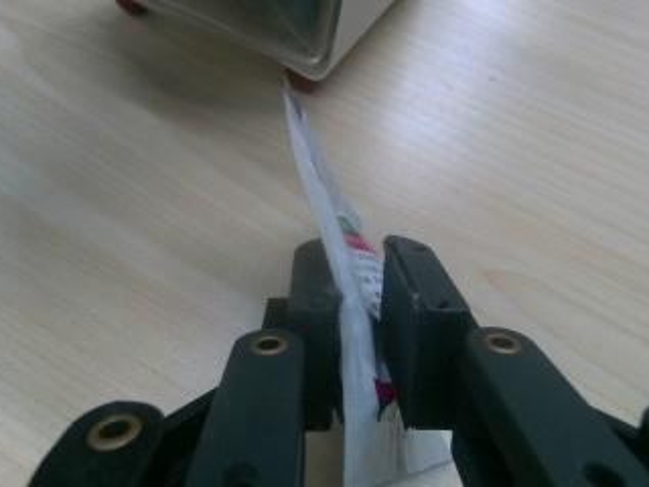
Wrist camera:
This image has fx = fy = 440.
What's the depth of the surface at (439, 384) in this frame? Maybe 0.076 m.
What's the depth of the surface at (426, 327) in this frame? Maybe 0.073 m.
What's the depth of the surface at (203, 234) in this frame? Maybe 0.146 m.
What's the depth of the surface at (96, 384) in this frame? Maybe 0.115 m.
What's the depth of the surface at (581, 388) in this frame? Maybe 0.137 m.
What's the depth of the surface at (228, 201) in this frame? Maybe 0.155 m.
